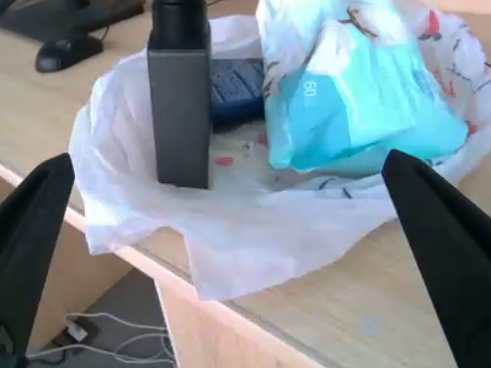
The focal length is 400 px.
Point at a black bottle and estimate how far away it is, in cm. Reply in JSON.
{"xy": [180, 41], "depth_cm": 18.8}
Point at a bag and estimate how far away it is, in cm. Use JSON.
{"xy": [294, 227], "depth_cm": 21.2}
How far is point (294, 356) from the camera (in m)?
0.201
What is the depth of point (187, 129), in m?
0.209
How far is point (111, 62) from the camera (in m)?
0.510
